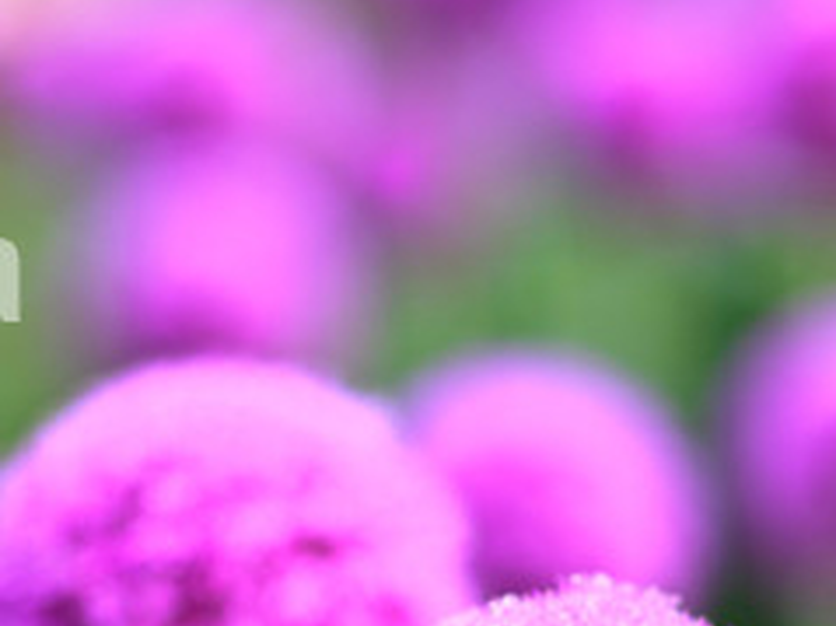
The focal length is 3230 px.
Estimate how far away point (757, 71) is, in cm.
118.8
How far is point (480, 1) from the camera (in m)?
1.355
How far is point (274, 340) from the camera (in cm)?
110.9
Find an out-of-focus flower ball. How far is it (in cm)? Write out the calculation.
Position in the image: (218, 260)
Opposite edges: (61, 253), (376, 267)
Apparent size = sqrt((376 - 61)^2 + (267 - 253)^2) = 315 px
Actual size ≈ 11.0 cm
Distance from the camera = focal length * actual size / apparent size = 3230 * 11.0 / 315 = 112.8 cm
